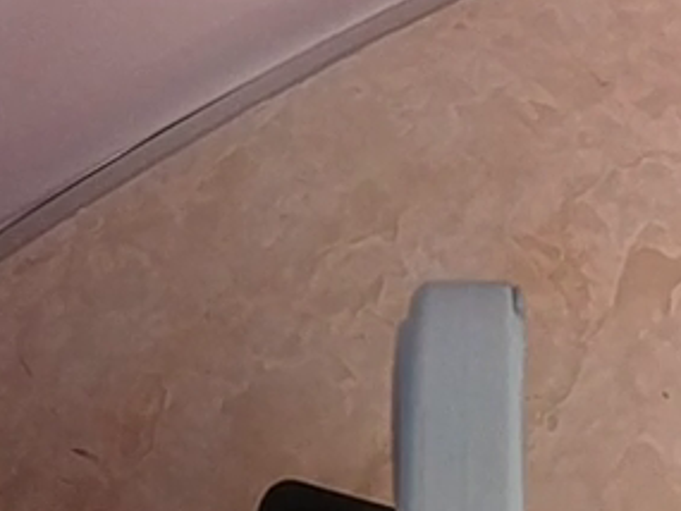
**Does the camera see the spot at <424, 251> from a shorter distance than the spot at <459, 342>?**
No.

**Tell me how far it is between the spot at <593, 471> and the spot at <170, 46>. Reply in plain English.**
Straight-line distance, the spot at <593, 471> to the spot at <170, 46>: 11.3 inches.

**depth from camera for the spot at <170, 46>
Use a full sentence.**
The distance from the camera to the spot at <170, 46> comes out to 16.4 inches.

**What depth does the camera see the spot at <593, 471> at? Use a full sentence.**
From the lens, the spot at <593, 471> is about 12.0 inches away.

